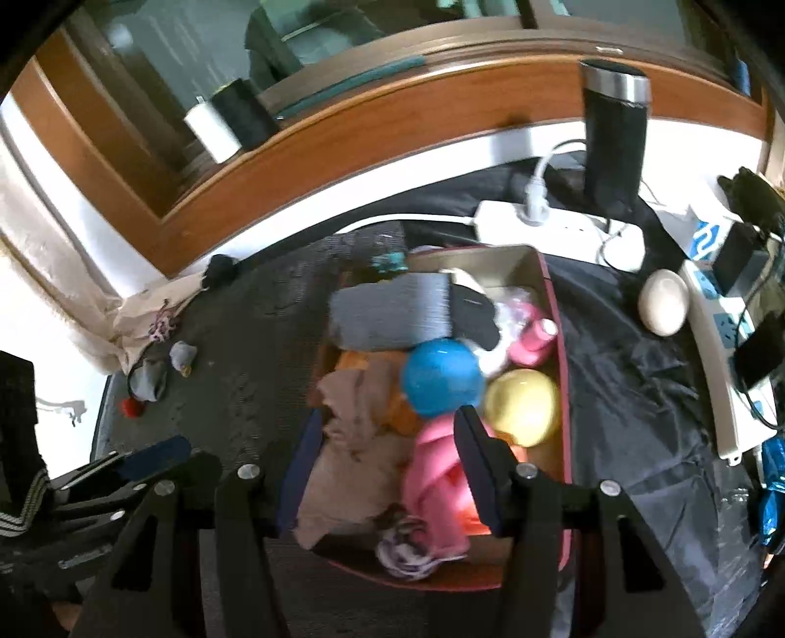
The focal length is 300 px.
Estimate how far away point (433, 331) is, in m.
0.18
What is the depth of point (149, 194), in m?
0.36
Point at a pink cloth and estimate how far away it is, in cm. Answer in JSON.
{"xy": [436, 470], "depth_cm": 14.2}
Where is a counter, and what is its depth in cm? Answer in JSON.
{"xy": [632, 372], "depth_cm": 18.2}
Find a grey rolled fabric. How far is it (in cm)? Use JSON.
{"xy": [387, 313], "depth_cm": 18.4}
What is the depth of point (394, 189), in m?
0.41
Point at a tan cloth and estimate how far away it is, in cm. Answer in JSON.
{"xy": [353, 441], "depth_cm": 16.7}
